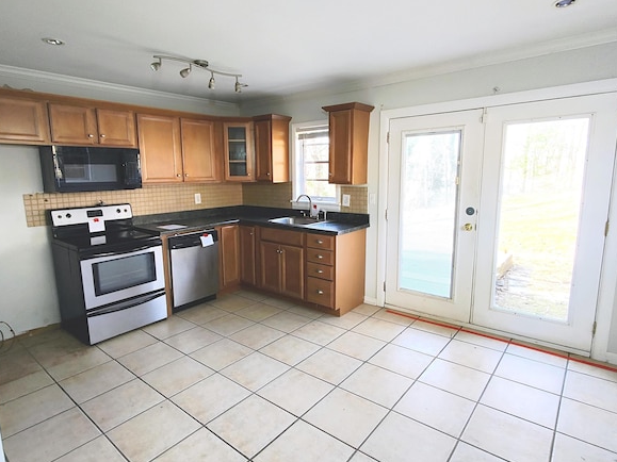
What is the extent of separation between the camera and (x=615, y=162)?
8.55ft

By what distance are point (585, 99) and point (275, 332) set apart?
123 inches

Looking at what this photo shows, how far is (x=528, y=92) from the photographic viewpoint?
9.33 feet

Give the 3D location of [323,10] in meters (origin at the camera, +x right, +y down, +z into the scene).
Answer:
(0.09, -1.33, 2.12)

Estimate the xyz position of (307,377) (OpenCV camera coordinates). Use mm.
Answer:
(-11, 1073, 2566)

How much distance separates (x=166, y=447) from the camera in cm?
191

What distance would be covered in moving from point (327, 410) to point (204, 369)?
103 centimetres

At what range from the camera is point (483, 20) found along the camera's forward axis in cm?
232

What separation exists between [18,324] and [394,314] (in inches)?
143

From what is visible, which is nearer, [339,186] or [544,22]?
[544,22]

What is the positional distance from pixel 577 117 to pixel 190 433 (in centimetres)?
345

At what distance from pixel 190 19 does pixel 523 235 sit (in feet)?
9.87

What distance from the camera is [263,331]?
3.32 meters

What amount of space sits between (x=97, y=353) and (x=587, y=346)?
3989 millimetres

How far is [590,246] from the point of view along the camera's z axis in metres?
2.75

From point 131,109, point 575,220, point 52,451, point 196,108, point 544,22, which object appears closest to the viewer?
point 52,451

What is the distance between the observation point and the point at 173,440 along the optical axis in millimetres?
1962

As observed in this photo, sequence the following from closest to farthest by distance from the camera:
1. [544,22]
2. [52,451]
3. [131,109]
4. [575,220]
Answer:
[52,451], [544,22], [575,220], [131,109]

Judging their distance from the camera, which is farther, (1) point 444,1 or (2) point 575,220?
(2) point 575,220

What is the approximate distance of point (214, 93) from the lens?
13.9ft

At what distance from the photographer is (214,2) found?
199 cm

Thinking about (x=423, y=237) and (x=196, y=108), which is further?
(x=196, y=108)

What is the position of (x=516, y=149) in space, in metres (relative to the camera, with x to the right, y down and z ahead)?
(1.73, -0.68, 2.98)
